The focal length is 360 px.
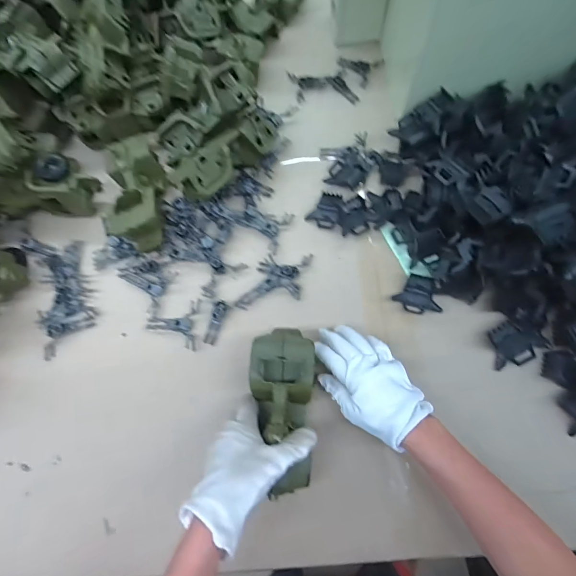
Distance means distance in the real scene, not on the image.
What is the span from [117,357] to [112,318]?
2.32 inches

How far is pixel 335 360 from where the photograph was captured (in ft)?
1.45

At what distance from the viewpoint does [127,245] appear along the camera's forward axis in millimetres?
556

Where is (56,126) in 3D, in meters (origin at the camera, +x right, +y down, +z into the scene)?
(-0.400, -0.280, 0.616)

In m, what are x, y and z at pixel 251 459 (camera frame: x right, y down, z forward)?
(-0.036, 0.171, 0.356)

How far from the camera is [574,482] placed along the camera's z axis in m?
0.48

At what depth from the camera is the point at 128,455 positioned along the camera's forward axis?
469mm

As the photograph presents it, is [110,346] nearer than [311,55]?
Yes

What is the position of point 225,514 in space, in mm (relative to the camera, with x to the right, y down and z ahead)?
(-55, 200, 315)

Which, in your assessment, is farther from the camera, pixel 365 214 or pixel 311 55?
pixel 311 55

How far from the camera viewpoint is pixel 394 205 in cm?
53.2

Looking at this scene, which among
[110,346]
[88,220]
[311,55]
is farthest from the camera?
[311,55]

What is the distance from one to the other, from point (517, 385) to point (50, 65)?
31.19 inches

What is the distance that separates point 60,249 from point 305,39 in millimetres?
584

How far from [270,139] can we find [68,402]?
1.610 feet

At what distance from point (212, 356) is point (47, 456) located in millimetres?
250

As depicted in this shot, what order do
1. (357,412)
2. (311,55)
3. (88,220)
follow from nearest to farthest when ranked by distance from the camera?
(357,412), (88,220), (311,55)

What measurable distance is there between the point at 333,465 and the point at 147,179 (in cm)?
52.3

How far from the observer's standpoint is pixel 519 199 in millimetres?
432

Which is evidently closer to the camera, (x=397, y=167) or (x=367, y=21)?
(x=397, y=167)

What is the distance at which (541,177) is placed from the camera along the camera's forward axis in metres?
0.42

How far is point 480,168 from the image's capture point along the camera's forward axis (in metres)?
0.49

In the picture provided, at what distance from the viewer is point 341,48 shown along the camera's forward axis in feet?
2.21
